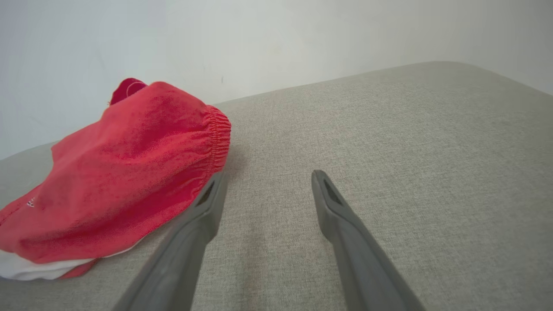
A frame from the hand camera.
The camera sees the waistband at (217, 138) at a depth of sixteen centimetres.
The additional distance from the camera to pixel (254, 69), beyond pixel (378, 226), is thirty-nine centimetres.
distance from the waistband at (217, 138) to pixel (261, 70) is roughly forty-four centimetres
